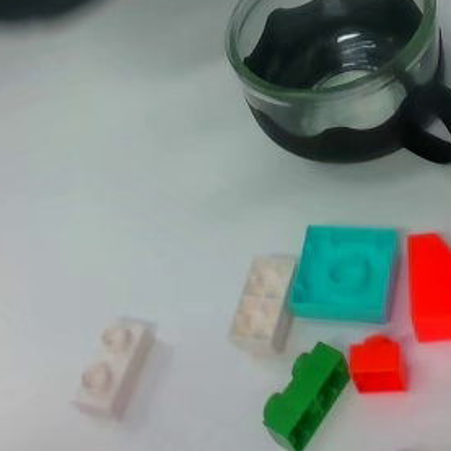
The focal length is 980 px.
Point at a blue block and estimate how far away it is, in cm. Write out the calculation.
Location: (345, 267)
Opposite edges: (297, 269), (393, 277)
Apparent size = √((393 - 297)² + (277 - 269)²) = 96 px
Physical size ≈ 3.2 cm
Depth = focal length × physical size / apparent size = 980 × 3.2 / 96 = 32.7 cm
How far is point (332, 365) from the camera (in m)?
0.297
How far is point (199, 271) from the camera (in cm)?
35.2
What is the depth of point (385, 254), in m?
0.322
